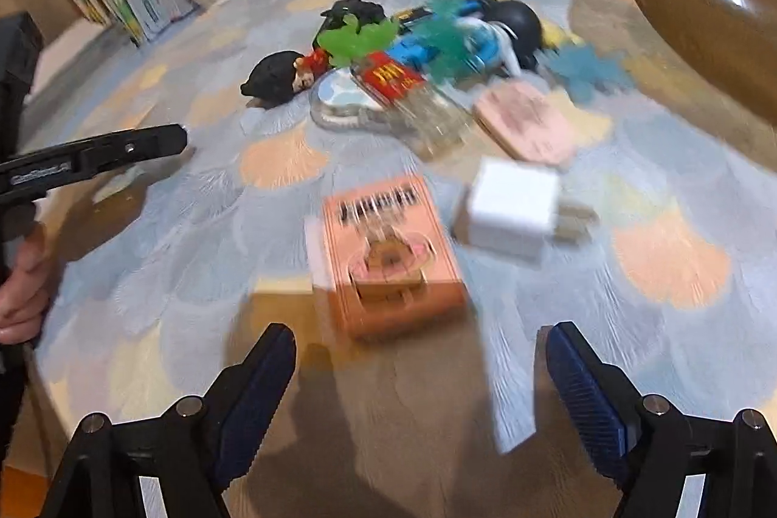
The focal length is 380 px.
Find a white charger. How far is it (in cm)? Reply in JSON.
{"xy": [511, 217], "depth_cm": 12.1}
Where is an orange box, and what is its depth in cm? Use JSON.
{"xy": [388, 250], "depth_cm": 12.2}
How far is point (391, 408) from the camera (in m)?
0.110
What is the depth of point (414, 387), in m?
0.113
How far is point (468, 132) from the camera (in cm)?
17.5
